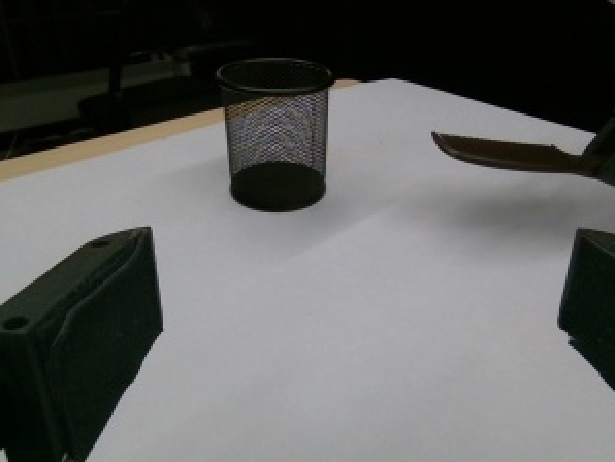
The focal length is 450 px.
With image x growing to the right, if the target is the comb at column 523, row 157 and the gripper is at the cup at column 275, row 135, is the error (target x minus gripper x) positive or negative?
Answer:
Positive
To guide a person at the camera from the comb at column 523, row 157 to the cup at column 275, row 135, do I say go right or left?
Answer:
Left
